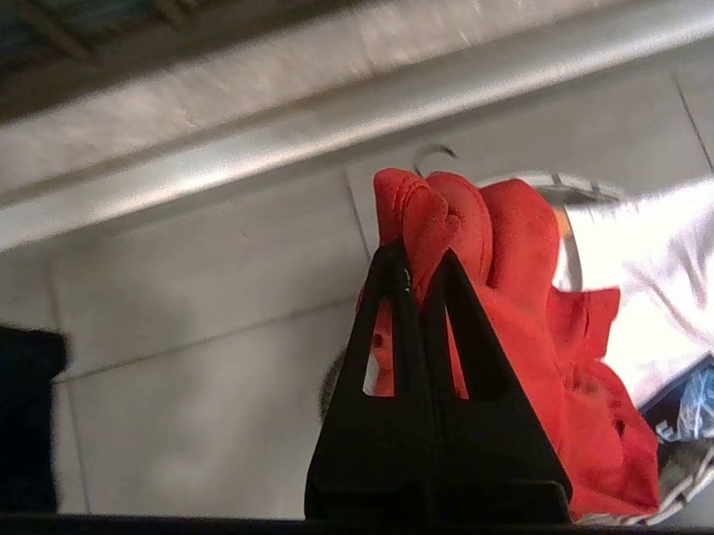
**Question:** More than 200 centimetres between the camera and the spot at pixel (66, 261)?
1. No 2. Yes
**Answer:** 1

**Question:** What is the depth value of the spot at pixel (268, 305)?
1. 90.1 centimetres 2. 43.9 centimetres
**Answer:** 1

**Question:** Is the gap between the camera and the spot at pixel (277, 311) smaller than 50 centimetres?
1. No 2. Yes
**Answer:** 1

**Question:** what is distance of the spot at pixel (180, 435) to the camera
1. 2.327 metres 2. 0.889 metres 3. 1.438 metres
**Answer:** 2

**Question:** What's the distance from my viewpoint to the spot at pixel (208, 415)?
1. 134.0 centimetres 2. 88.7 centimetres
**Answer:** 2

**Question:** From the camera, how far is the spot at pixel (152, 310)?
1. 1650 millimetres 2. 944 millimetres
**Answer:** 2

